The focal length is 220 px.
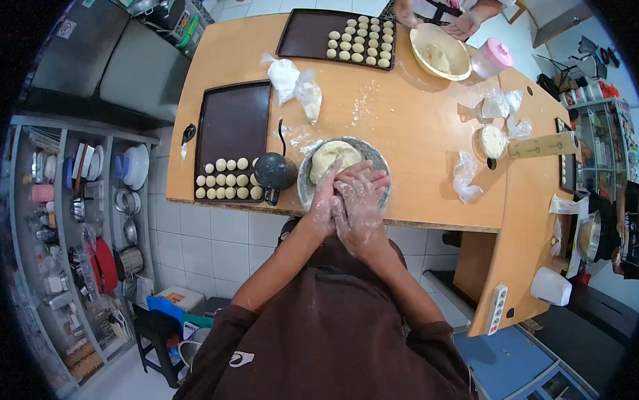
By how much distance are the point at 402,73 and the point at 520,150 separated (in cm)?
49.4

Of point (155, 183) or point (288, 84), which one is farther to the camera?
point (155, 183)

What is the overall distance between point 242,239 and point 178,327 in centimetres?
77.0

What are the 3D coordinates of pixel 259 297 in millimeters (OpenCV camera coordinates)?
(-102, 161, 323)

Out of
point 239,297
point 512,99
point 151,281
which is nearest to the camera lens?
point 239,297

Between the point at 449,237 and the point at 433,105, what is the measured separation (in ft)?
3.21

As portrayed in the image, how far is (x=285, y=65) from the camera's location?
0.53 m

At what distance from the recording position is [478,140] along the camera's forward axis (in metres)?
0.55

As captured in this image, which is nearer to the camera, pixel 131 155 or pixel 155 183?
pixel 131 155

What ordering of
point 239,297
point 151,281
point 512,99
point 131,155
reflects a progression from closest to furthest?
point 239,297
point 512,99
point 131,155
point 151,281

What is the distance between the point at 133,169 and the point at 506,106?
208.0 centimetres

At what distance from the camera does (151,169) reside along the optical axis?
1.32m

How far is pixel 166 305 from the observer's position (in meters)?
1.06

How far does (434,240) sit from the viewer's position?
1297mm

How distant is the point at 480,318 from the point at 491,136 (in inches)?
27.37

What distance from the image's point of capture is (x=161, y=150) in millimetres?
1363

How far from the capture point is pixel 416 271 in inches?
51.27

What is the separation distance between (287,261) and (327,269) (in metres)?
0.08

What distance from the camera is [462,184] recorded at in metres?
0.51

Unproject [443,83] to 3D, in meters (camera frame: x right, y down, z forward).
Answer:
(0.404, -0.393, 0.543)

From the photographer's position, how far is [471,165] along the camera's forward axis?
501 mm

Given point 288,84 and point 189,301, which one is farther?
point 189,301

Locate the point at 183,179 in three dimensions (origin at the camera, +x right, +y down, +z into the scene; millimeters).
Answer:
(-449, -72, 604)
